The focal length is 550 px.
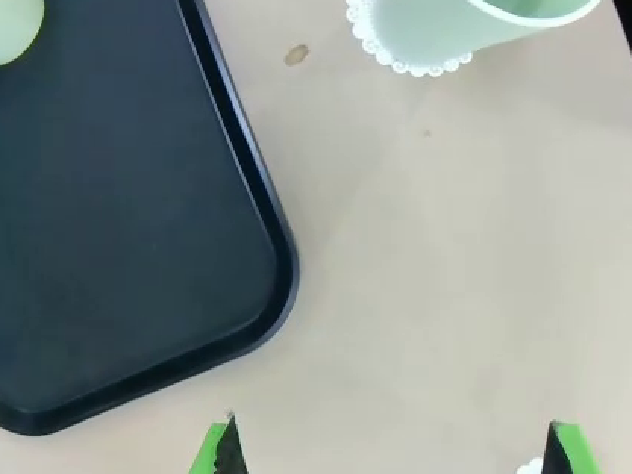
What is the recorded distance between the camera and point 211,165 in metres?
0.339

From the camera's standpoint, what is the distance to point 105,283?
34.1 cm

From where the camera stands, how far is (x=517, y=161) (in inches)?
14.00

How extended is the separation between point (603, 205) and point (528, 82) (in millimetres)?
107

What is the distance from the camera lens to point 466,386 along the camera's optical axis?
37.2 cm

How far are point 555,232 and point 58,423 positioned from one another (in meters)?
0.377

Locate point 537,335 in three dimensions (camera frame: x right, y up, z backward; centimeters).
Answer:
(16.1, -7.1, -37.2)

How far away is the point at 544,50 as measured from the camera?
34.8 centimetres

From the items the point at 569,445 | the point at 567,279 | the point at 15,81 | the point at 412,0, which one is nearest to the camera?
the point at 569,445

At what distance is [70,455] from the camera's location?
35.4 centimetres

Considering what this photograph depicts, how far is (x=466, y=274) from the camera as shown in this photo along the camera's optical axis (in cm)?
36.2

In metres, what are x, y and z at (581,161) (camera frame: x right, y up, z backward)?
(0.188, 0.058, -0.359)

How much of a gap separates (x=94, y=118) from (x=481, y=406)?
0.334 meters

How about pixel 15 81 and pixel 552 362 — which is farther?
pixel 552 362

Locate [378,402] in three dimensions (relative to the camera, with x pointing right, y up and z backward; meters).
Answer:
(0.042, -0.115, -0.368)

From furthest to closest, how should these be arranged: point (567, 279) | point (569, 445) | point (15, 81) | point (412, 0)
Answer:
point (567, 279)
point (15, 81)
point (412, 0)
point (569, 445)

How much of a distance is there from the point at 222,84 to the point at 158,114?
1.80 inches

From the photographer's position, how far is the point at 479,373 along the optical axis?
1.218 feet

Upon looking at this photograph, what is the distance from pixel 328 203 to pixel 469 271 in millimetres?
107

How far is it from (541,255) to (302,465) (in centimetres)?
22.9

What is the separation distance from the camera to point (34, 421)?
34.2 centimetres

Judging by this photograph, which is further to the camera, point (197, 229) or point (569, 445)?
point (197, 229)

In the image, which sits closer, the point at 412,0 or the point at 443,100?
the point at 412,0
